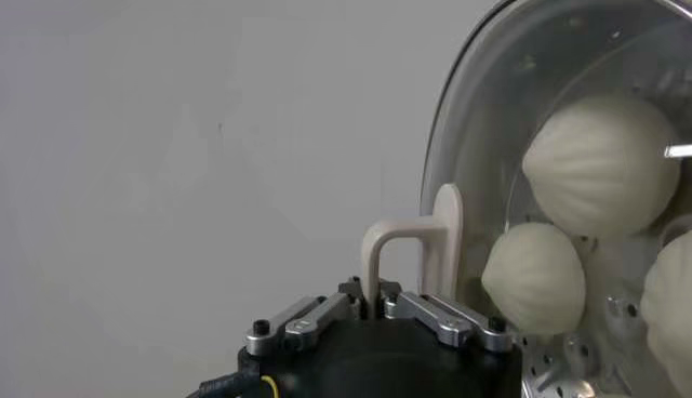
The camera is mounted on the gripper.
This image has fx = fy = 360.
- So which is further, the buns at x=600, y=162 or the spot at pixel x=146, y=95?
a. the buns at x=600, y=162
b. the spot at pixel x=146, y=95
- b. the spot at pixel x=146, y=95
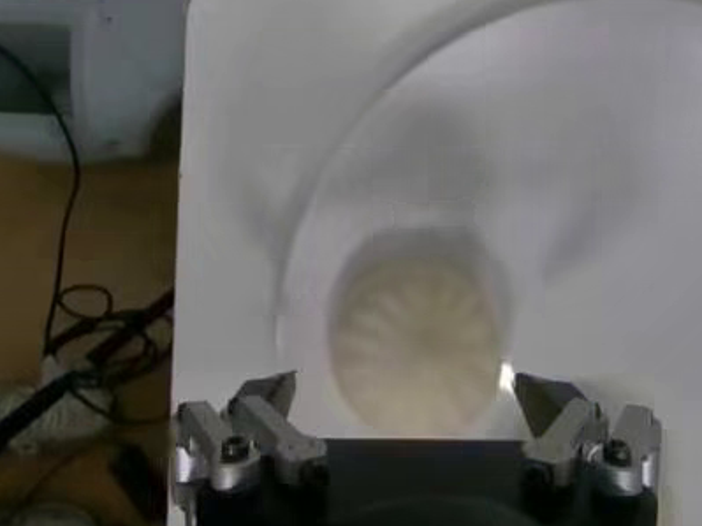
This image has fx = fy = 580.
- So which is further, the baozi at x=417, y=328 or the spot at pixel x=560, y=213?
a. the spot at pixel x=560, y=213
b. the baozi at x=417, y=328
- a. the spot at pixel x=560, y=213
